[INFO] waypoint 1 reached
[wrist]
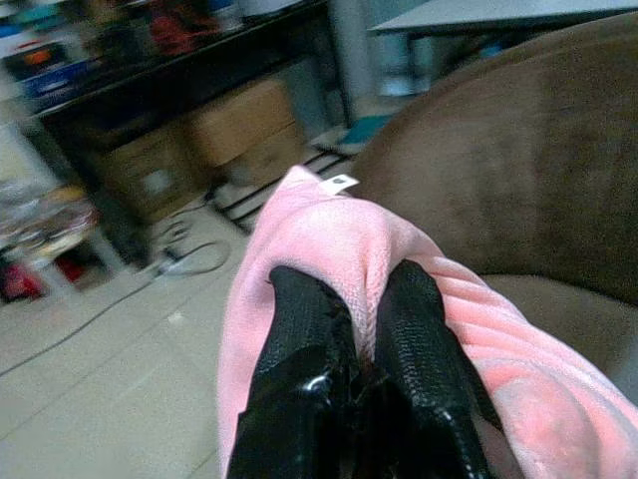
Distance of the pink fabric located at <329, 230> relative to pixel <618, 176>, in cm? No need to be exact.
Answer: 62
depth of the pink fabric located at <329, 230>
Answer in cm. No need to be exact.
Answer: 8
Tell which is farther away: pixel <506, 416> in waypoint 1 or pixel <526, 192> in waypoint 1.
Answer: pixel <526, 192> in waypoint 1
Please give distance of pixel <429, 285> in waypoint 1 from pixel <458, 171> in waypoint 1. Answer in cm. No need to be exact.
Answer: 60
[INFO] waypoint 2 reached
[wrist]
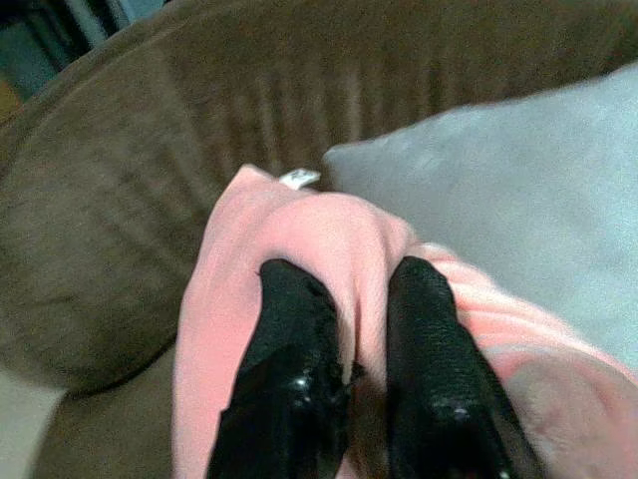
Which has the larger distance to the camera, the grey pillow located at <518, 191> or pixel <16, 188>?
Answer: pixel <16, 188>
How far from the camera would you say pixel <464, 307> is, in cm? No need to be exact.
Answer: 10
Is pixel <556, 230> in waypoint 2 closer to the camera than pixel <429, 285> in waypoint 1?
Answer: no
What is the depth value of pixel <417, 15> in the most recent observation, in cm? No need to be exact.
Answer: 40
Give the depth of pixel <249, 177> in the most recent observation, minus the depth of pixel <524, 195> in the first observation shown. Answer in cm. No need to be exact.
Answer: -43
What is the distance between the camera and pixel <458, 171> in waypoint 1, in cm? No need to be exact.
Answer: 63
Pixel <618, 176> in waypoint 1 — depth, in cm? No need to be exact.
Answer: 55
